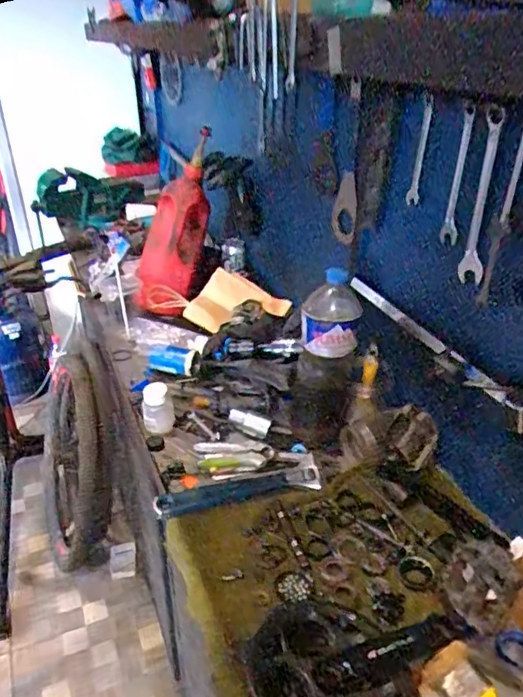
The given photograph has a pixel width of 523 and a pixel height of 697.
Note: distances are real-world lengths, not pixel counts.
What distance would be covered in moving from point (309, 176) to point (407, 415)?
625 millimetres

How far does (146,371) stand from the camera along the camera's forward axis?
1119mm

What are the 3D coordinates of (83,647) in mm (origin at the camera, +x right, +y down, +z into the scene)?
(-485, 816, 1511)

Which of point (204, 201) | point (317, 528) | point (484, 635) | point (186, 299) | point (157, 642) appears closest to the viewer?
point (484, 635)

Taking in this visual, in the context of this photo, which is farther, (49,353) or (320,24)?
(49,353)

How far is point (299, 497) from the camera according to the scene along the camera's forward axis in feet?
2.665

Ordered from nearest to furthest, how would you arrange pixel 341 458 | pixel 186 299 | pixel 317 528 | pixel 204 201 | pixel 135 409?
1. pixel 317 528
2. pixel 341 458
3. pixel 135 409
4. pixel 204 201
5. pixel 186 299

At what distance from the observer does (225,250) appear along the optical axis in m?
1.318

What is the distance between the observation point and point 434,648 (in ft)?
1.940

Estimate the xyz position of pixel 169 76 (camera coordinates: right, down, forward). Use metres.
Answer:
(-0.227, -0.673, 1.370)

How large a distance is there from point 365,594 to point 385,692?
114mm

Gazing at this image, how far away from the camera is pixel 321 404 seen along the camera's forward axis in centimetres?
93.4

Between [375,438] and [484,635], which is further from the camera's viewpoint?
[375,438]

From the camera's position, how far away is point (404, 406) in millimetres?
872

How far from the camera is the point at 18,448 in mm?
1994

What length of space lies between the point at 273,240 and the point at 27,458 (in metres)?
1.259

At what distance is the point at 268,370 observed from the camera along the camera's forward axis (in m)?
1.021

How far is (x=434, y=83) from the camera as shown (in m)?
0.724

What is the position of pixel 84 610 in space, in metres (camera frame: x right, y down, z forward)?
(-0.506, 0.749, 1.582)

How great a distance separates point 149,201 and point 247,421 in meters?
1.268

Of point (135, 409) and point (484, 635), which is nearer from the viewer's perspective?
point (484, 635)

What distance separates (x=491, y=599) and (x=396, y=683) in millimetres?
134

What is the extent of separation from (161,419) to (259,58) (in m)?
0.565
